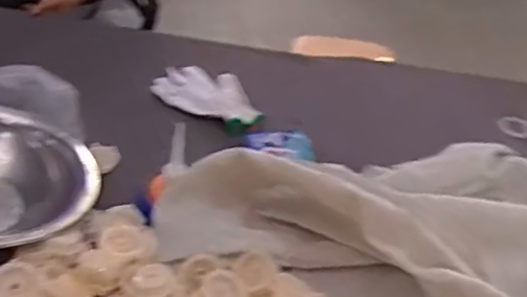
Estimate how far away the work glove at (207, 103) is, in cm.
121.8
